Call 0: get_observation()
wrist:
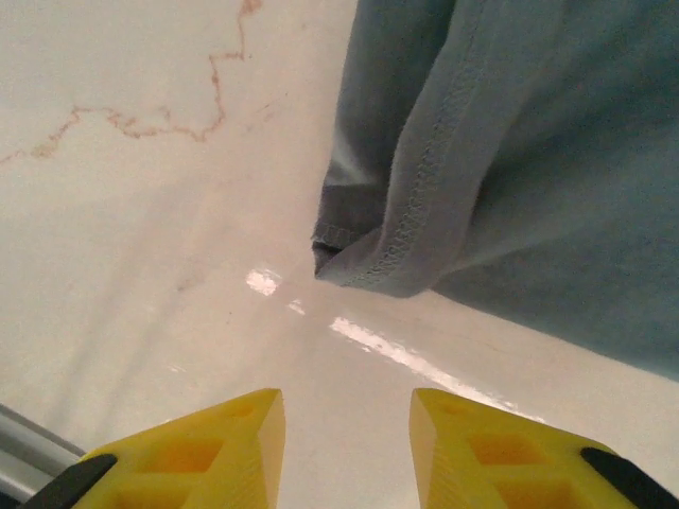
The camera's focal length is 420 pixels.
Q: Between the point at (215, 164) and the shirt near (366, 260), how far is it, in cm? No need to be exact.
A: Looks like 6 centimeters.
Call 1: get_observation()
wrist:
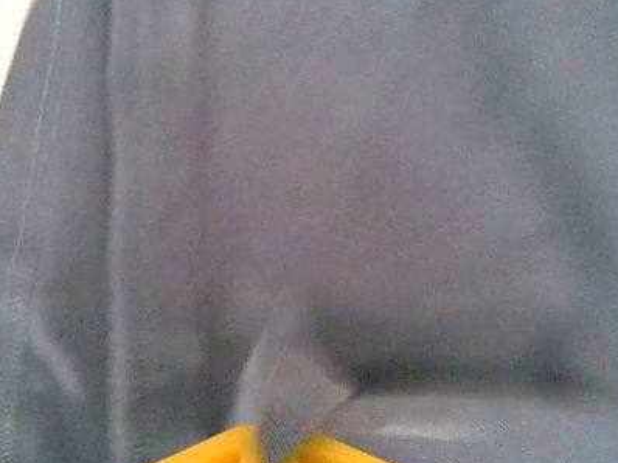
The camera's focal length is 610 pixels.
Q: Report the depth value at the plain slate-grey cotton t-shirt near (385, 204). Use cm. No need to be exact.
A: It's 20 centimeters away.
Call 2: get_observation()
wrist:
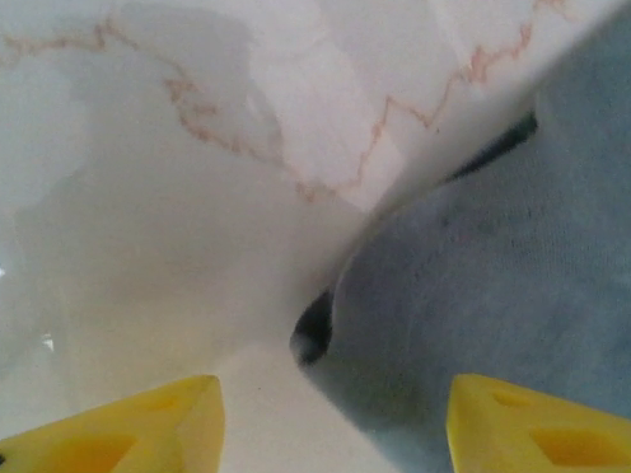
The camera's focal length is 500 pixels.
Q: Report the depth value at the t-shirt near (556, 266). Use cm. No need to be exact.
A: Roughly 12 centimeters.
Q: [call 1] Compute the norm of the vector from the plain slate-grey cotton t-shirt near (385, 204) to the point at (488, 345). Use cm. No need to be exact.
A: That's roughly 6 centimeters.
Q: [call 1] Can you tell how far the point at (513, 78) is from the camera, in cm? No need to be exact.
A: Its depth is about 21 centimeters.
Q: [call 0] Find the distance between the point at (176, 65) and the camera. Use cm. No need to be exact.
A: It's roughly 13 centimeters from the lens.
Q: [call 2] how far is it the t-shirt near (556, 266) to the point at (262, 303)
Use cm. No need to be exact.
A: That's roughly 7 centimeters.
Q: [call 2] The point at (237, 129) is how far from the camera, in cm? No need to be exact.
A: That's 9 centimeters.
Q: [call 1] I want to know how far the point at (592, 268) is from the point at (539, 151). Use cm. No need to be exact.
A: Around 4 centimeters, point to point.
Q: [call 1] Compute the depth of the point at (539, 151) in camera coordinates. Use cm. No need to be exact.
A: Maybe 21 centimeters.
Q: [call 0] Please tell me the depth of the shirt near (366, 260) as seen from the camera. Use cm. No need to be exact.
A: Depth: 12 centimeters.
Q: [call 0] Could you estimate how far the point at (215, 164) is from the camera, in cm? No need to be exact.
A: About 14 centimeters.
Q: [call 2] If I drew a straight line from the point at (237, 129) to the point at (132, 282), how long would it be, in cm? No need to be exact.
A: It's about 3 centimeters.
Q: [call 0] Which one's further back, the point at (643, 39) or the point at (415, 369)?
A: Looks like the point at (415, 369).
